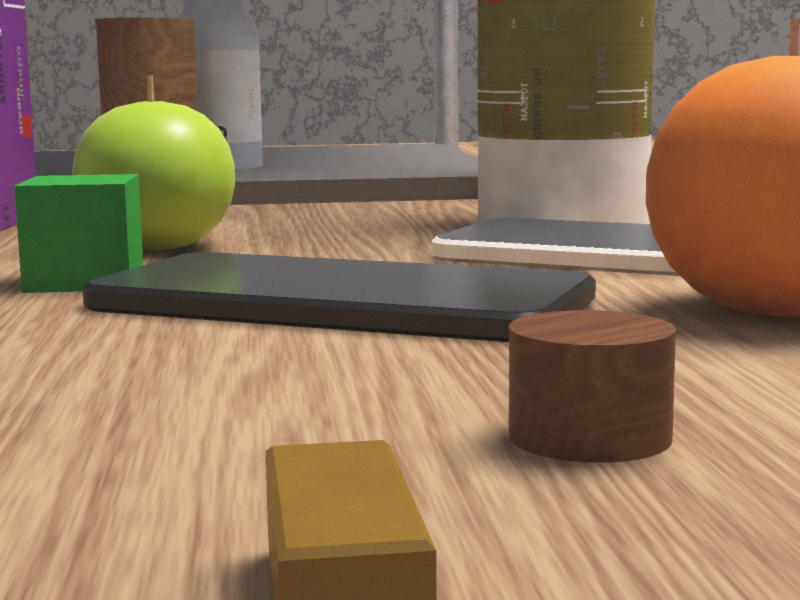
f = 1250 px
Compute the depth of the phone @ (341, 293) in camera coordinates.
35.8 centimetres
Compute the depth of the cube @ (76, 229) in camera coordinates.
40.7 centimetres
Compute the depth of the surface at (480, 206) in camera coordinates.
55.2 centimetres
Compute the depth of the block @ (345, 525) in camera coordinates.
15.5 centimetres
